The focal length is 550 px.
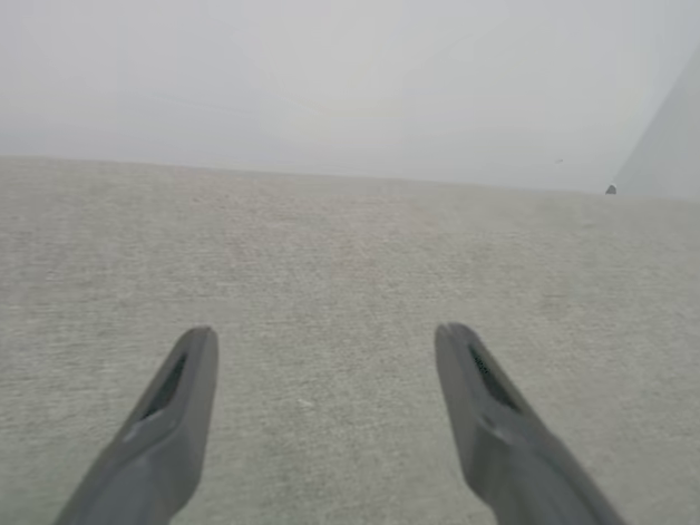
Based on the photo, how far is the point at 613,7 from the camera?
1.751 ft

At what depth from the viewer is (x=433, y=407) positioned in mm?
198

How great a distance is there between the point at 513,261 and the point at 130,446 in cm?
25.4

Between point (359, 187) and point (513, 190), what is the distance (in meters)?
0.121

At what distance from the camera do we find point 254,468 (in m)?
0.162

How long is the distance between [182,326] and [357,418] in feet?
0.235

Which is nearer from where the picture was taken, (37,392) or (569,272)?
(37,392)

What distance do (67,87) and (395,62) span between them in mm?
271

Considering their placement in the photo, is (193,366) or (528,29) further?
(528,29)

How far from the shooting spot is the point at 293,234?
0.269 m

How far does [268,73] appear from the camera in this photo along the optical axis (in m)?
0.449

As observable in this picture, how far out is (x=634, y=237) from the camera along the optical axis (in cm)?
36.8

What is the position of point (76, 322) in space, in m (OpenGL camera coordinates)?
(-0.097, -0.021, -0.189)

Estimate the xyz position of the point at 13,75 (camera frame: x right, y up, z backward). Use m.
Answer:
(-0.244, 0.136, -0.380)

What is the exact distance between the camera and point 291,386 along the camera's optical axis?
18.9 centimetres

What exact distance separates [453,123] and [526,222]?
240 mm

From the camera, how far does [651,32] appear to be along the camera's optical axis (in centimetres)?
57.2

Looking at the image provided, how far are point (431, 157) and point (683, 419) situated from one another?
38.7 centimetres

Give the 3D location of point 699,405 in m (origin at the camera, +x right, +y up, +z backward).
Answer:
(0.149, -0.061, -0.238)

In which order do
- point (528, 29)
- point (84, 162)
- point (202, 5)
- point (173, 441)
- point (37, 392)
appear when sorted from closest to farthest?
1. point (173, 441)
2. point (37, 392)
3. point (84, 162)
4. point (202, 5)
5. point (528, 29)

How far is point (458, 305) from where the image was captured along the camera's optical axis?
0.249m

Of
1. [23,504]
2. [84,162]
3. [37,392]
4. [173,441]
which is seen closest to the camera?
[173,441]
